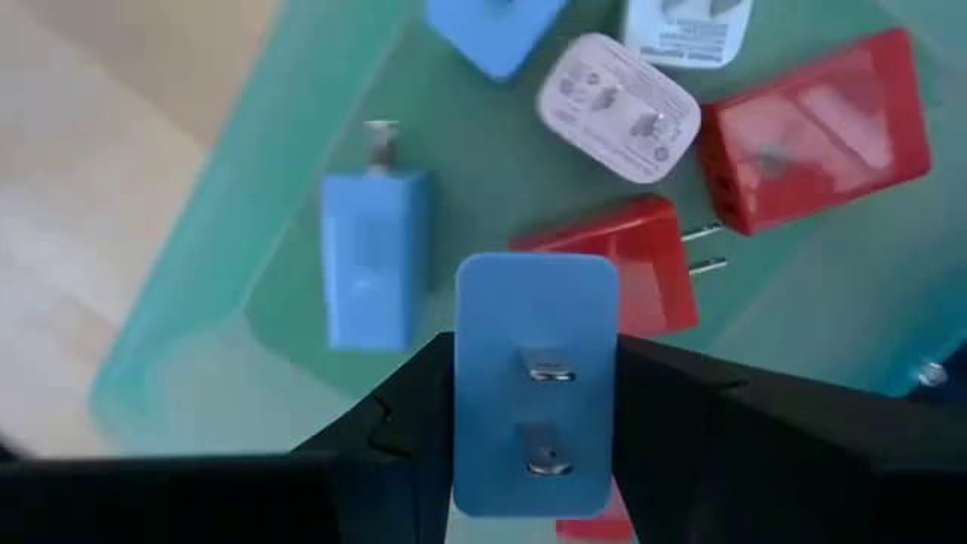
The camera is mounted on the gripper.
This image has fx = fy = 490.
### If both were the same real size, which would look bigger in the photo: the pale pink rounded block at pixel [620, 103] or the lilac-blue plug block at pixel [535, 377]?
The lilac-blue plug block

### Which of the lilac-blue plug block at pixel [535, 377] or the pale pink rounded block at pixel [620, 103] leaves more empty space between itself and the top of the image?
The lilac-blue plug block

